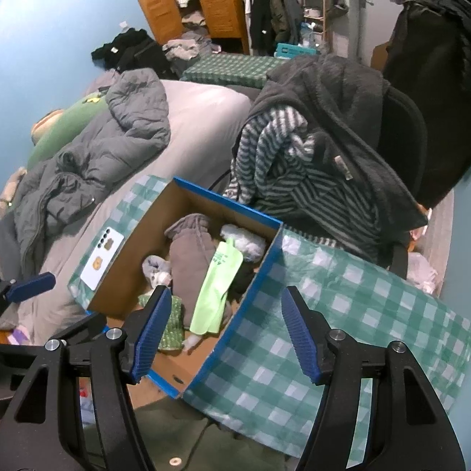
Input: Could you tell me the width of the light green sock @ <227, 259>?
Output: 2 in.
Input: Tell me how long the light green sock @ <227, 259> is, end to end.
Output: 7 in.
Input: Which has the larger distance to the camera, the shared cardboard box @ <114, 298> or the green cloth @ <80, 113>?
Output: The green cloth.
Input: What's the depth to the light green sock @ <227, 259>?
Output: 15 in.
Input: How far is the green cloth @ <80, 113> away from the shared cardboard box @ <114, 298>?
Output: 54 in.
